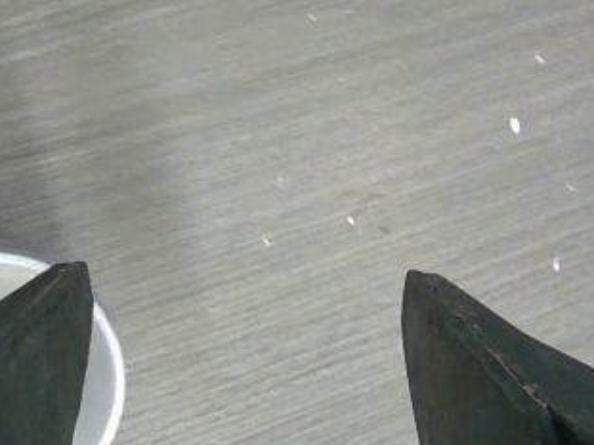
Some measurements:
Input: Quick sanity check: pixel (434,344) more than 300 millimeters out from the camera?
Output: No
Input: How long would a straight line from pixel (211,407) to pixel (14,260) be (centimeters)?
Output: About 12.8 centimeters, straight-line.
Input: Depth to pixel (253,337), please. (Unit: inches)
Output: About 12.3 inches.
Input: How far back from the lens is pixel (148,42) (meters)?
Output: 0.290 meters, roughly.
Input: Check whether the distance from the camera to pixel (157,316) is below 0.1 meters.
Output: No
